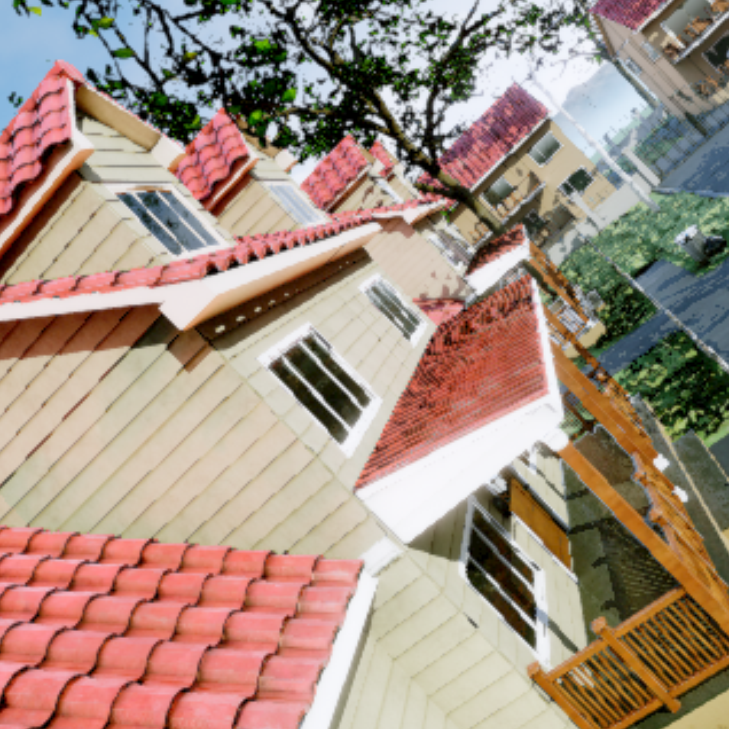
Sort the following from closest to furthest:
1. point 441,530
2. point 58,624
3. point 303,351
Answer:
point 58,624
point 441,530
point 303,351

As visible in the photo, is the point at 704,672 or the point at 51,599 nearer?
the point at 51,599

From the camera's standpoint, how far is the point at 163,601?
657 centimetres

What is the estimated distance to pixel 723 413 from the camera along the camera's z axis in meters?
11.9

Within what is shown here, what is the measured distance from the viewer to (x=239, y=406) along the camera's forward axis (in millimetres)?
7052

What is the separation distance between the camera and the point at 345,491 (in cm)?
705

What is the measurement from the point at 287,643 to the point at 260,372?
2593 millimetres

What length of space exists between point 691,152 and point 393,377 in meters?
33.4

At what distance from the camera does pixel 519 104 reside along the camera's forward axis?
48.8 meters

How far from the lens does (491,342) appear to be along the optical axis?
32.6 ft

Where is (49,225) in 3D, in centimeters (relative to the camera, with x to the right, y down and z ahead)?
(-327, -145, 746)

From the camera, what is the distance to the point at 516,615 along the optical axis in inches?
321

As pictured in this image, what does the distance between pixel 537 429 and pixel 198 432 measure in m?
3.24

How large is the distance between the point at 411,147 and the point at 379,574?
31121 millimetres

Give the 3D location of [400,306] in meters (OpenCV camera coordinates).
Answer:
(0.65, -1.13, 13.77)

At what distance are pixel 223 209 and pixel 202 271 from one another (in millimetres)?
6006

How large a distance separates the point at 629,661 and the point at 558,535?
4417 millimetres

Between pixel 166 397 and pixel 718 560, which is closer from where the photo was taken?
pixel 166 397

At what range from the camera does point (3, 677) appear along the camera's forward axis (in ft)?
17.8

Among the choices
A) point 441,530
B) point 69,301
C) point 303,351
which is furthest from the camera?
point 303,351

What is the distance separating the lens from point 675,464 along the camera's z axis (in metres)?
10.8

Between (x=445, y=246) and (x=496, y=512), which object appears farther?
(x=445, y=246)

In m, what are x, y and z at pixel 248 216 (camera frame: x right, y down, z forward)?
(-1.96, -2.51, 12.19)
